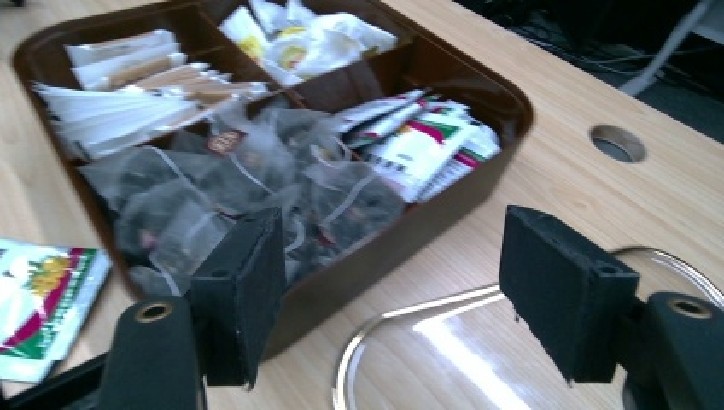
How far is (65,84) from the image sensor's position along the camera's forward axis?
9.83 inches

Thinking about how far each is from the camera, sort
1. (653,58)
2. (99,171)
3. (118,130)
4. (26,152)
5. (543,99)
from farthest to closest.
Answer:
(653,58) → (543,99) → (26,152) → (118,130) → (99,171)

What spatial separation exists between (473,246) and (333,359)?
0.379 ft

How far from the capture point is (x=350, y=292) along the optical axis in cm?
19.9

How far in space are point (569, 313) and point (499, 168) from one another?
0.17 meters

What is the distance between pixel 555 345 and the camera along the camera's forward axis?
7.7cm

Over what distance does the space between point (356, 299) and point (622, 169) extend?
0.829 ft

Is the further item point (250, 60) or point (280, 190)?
point (250, 60)

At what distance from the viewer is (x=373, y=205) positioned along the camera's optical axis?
190 millimetres

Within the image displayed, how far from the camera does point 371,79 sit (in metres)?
0.29

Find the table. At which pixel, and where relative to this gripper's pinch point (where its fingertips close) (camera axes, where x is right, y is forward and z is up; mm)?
(547, 171), offset (140, 184, 33)

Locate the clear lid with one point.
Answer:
[444, 342]

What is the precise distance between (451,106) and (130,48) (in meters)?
0.23

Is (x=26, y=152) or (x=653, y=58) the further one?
(x=653, y=58)

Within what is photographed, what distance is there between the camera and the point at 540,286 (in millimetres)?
82

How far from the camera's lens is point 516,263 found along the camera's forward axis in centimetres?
9.2

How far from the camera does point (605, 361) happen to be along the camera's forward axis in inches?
2.79

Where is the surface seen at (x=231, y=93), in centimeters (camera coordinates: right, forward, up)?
(-8.2, 23.4, 7.0)

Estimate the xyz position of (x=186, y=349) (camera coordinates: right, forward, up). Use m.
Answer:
(-0.026, 0.055, -0.022)
